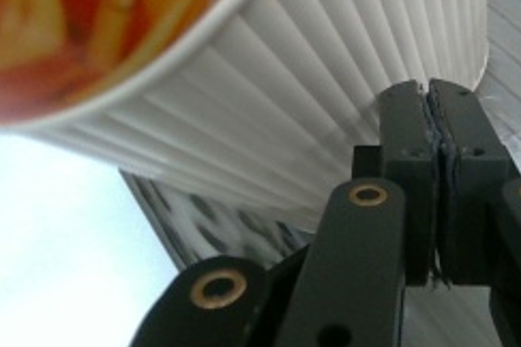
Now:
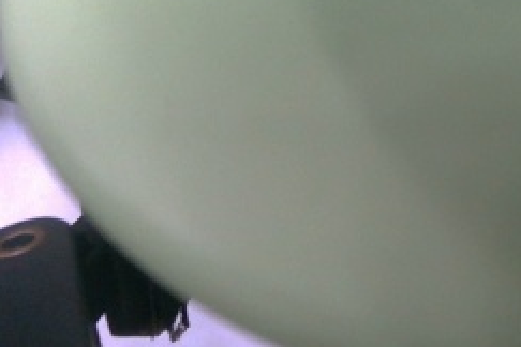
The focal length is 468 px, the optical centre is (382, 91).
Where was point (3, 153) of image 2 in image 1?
out of view
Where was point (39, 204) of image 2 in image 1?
out of view
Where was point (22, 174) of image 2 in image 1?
out of view
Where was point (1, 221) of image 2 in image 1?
out of view
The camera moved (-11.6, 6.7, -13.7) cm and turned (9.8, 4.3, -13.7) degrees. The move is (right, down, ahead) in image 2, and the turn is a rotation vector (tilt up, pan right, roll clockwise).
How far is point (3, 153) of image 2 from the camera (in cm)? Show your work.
Match in image 1: out of view, so can't triangulate
Depth by eye ~ 26.8 cm
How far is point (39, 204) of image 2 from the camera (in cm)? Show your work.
Match in image 1: out of view, so can't triangulate
Depth by eye ~ 25.0 cm
